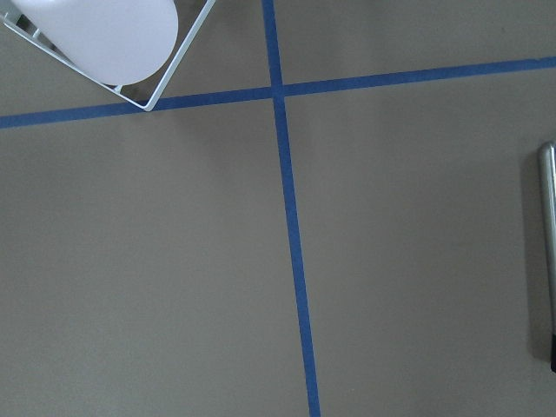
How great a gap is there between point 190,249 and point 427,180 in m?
0.242

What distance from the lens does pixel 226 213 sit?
392 millimetres

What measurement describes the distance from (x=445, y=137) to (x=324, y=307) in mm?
205

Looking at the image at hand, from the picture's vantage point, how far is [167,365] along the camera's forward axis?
0.394 m

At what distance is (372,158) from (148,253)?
0.774 feet

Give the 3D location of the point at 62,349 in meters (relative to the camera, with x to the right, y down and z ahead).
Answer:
(-0.209, 0.135, 0.391)

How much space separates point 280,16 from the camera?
0.391 m

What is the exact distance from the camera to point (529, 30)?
397 mm

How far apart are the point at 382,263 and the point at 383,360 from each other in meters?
0.095

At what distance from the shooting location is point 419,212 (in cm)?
39.7

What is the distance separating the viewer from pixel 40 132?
1.258 feet

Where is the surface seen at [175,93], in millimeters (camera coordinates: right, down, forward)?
(-99, -113, 388)

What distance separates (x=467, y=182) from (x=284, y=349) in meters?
0.244

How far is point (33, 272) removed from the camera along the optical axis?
1.277ft

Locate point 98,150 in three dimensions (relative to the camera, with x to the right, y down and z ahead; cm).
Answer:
(-17.2, -5.8, 38.6)

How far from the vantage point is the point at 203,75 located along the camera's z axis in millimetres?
389

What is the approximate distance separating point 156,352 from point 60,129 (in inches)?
9.19

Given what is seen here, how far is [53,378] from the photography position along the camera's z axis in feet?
1.284
